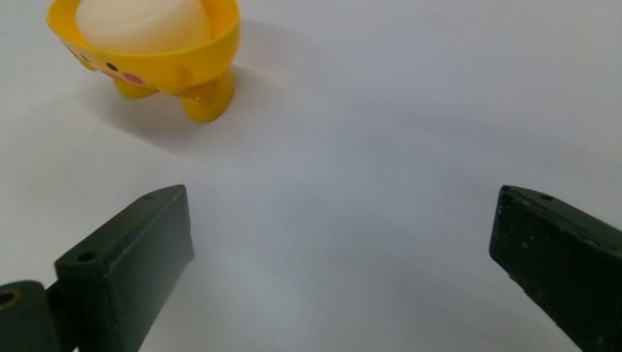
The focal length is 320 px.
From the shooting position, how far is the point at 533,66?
18.9cm

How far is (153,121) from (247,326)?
144mm

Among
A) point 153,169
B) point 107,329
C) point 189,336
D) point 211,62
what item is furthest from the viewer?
point 153,169

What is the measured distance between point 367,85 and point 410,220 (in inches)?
3.59

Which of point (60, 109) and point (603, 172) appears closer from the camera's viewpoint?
point (603, 172)

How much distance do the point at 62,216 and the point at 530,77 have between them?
0.28 metres

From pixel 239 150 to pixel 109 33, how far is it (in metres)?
0.09

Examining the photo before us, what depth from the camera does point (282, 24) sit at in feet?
0.79

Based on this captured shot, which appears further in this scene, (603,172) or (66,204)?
(66,204)

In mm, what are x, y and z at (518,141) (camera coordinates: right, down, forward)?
(108, -18, 165)

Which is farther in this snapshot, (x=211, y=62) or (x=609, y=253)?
(x=211, y=62)

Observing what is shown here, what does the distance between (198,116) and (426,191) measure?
0.14 meters

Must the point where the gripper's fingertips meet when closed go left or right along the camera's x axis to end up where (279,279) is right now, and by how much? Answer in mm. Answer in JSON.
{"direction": "left", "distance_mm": 23}

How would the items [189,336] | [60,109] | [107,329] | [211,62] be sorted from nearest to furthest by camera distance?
[107,329] → [189,336] → [211,62] → [60,109]

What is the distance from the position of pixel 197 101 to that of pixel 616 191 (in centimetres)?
21.9

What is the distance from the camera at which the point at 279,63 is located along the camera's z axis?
0.716 ft

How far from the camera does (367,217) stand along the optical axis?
15.4 cm

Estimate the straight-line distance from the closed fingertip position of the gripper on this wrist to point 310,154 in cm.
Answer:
6.8

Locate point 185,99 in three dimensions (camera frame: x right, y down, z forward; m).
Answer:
(-0.075, -0.046, 0.191)

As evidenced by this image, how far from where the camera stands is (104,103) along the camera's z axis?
22.1cm

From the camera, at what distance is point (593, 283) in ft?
0.21

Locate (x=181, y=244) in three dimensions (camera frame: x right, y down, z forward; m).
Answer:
(-0.036, 0.019, 0.088)

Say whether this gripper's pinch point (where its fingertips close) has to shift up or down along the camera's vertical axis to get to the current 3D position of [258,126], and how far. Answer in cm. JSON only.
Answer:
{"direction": "up", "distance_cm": 3.6}

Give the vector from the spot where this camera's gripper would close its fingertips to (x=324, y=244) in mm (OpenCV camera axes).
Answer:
(-2, 26, 38)

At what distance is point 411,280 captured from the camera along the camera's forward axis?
137 millimetres

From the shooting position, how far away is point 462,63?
0.20 meters

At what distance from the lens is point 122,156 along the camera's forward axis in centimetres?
19.4
